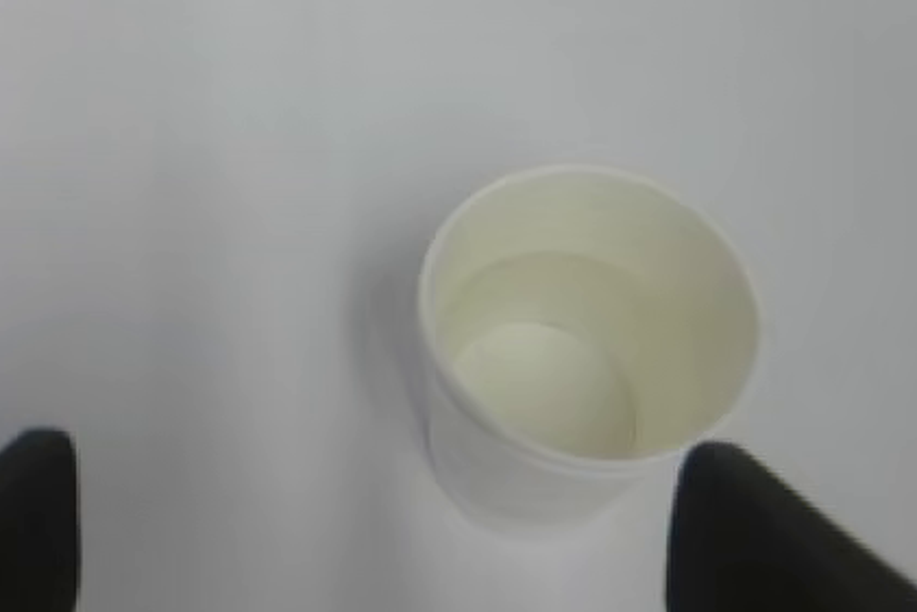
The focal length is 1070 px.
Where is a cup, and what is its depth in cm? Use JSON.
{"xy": [591, 310], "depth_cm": 29.2}
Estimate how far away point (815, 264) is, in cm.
33.6
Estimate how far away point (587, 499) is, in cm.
23.6
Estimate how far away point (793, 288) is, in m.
0.331
